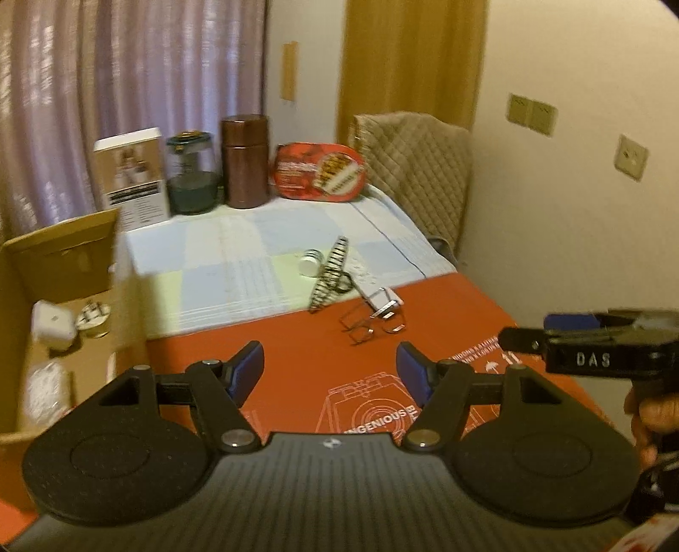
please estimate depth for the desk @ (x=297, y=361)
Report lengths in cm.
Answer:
34.7
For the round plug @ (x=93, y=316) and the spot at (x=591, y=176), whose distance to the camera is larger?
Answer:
spot at (x=591, y=176)
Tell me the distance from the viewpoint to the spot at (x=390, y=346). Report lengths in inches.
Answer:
14.7
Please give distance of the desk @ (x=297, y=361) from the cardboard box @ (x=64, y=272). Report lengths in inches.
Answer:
14.6
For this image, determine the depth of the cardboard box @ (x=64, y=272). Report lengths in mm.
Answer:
344
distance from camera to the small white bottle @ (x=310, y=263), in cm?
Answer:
46.7
